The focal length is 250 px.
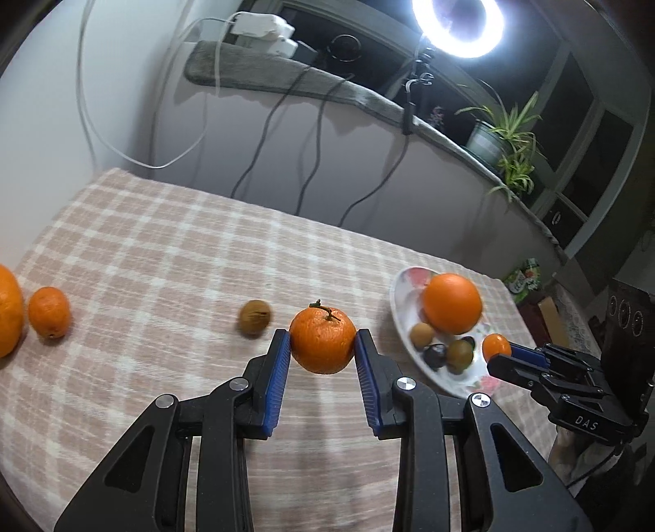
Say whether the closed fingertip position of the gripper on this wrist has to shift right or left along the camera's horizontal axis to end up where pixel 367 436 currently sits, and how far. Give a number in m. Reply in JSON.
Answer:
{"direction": "right", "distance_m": 0.034}

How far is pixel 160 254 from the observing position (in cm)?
19.5

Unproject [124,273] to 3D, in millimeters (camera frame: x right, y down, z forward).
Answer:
(-167, 1, 164)

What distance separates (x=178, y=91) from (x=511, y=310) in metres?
0.795

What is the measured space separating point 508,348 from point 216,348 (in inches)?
8.71

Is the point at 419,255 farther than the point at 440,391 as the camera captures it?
Yes

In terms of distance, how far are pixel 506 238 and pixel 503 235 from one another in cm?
2.3

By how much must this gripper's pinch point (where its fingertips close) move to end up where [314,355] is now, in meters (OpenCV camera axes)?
(-0.004, 0.005, -0.015)

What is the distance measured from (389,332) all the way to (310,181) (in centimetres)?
35.4

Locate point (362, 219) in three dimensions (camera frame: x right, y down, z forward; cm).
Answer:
(9.1, -12.0, 56.7)

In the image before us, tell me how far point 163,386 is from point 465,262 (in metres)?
0.823

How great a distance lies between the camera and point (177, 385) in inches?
5.16

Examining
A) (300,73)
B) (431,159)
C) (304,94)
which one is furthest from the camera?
(431,159)

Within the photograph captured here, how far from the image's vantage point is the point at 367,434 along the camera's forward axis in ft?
0.519

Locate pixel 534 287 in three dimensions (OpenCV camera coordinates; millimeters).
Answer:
(781, 59, 682)

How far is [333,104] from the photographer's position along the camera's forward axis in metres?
0.374

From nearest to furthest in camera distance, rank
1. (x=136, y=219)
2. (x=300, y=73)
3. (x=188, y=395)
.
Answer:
(x=188, y=395) < (x=136, y=219) < (x=300, y=73)

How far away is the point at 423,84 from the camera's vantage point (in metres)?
0.400

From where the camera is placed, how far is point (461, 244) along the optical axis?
0.658 m

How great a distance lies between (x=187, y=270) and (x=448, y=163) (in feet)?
1.773

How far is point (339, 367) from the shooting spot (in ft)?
0.396

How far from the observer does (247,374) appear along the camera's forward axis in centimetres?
8.6

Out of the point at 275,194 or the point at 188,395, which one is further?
the point at 275,194

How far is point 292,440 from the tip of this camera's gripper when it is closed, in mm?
78

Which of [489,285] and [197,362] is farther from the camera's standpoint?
[489,285]

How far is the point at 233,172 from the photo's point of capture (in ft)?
1.469

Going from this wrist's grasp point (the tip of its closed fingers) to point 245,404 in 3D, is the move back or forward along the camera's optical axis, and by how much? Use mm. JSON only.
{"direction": "back", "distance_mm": 59}
